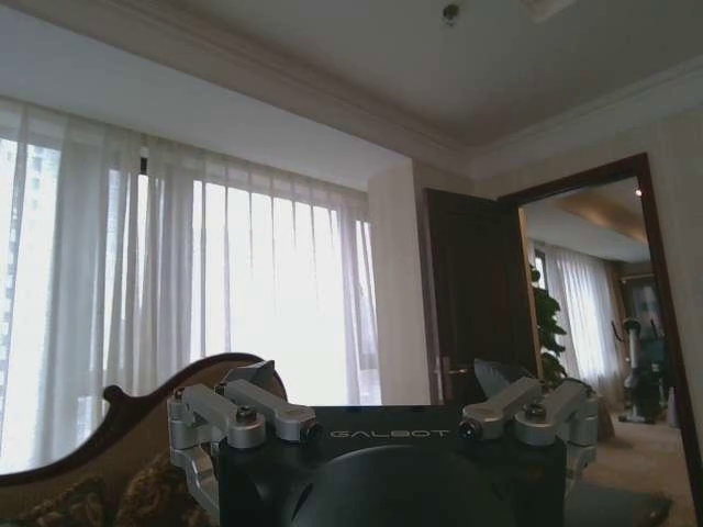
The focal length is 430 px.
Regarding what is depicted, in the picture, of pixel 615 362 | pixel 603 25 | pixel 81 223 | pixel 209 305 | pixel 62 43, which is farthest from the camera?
pixel 615 362

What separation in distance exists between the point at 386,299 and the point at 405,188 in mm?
707

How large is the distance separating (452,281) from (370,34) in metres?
1.364

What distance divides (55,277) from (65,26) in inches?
45.27

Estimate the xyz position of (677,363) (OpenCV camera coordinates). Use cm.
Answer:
(161.6, 48.2, 214.7)

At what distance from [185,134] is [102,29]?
782 millimetres

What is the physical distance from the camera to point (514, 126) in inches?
111.07

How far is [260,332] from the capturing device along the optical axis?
2.790 meters

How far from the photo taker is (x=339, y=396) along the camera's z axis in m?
3.098

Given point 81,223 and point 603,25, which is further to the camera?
point 81,223

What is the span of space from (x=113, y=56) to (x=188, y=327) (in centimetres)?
143.4

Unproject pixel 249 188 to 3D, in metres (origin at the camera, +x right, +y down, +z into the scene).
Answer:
(-0.697, -0.535, 2.916)

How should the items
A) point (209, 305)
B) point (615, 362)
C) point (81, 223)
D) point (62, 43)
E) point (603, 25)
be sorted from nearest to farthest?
point (62, 43) < point (603, 25) < point (81, 223) < point (209, 305) < point (615, 362)

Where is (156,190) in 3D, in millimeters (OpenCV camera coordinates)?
(-1139, -447, 2498)

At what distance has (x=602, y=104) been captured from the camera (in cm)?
248.7

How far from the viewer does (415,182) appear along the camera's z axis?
2668mm

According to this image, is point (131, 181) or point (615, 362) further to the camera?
point (615, 362)

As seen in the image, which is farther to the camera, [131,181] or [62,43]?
[131,181]

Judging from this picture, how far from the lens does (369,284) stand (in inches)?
138.31

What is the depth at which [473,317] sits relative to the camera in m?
2.576

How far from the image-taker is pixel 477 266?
2.664 m

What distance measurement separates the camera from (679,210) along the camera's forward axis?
219.2 cm

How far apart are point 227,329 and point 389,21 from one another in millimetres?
1883
